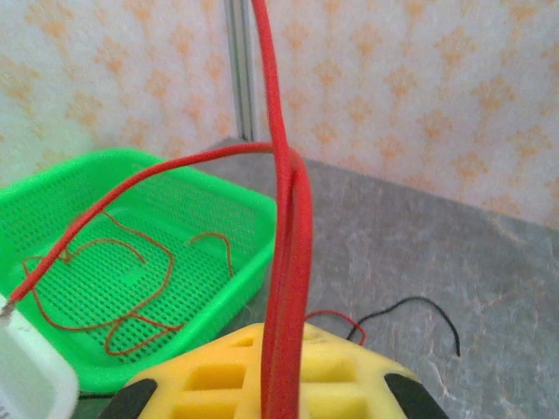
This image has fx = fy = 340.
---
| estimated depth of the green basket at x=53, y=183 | 19.3 inches |
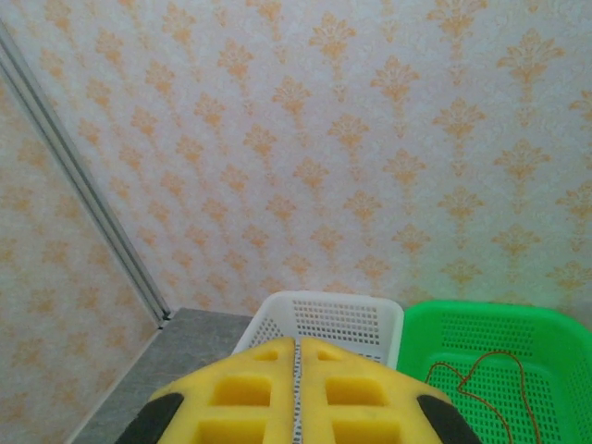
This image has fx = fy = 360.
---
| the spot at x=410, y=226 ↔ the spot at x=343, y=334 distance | 10.2 inches |
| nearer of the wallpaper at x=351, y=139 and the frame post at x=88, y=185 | The wallpaper |
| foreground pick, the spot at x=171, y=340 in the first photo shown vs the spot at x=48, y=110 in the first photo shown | The spot at x=171, y=340 in the first photo shown |
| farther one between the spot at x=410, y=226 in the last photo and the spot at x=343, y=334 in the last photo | The spot at x=343, y=334 in the last photo |
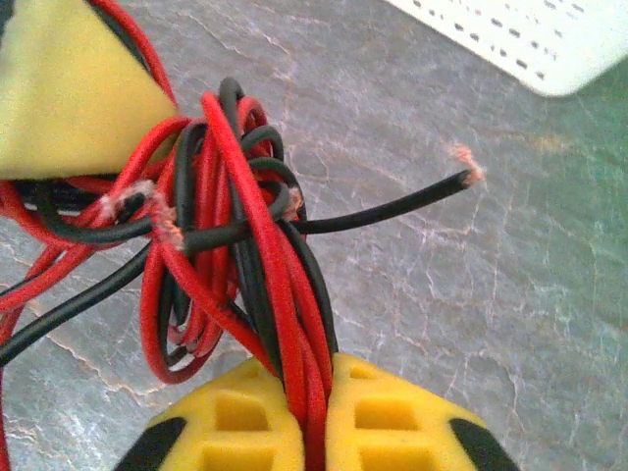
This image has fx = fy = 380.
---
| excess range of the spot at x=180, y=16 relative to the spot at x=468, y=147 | 1.9 inches |
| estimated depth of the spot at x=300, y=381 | 2.5 inches |
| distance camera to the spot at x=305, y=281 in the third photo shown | 2.8 inches |
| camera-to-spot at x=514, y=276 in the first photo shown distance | 17.0 inches |
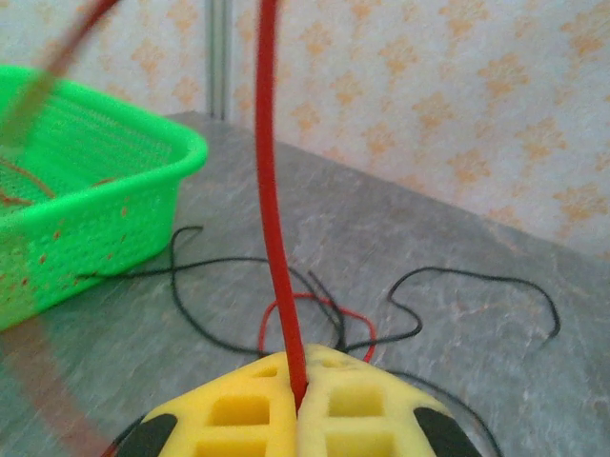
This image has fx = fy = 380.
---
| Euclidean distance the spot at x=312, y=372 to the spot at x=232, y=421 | 0.7 inches |
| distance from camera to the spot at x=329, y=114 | 24.7 inches |
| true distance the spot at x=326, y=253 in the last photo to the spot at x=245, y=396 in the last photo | 11.7 inches |
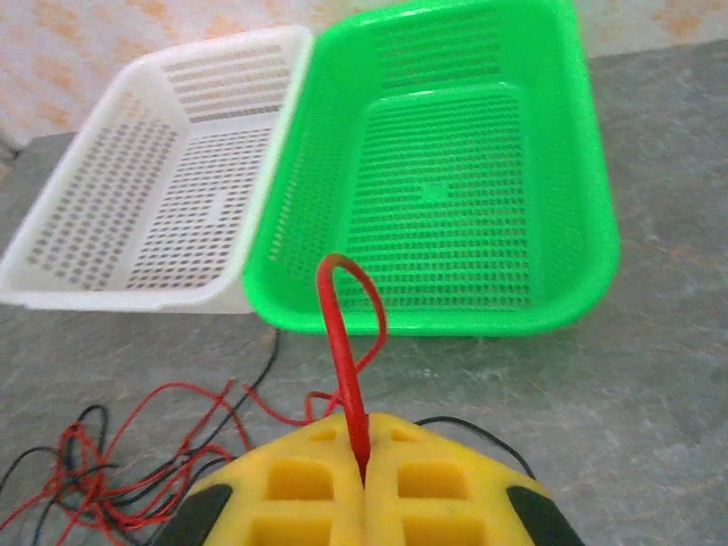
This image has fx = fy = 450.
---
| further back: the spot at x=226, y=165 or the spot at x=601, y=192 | The spot at x=226, y=165 |
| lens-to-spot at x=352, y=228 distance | 17.8 inches |
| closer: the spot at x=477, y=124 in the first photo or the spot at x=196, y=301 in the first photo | The spot at x=196, y=301 in the first photo |
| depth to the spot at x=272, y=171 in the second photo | 23.2 inches |
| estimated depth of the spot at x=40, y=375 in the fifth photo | 18.5 inches |
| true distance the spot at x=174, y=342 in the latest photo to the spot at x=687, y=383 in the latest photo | 17.4 inches |
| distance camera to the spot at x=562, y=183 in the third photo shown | 7.8 inches |
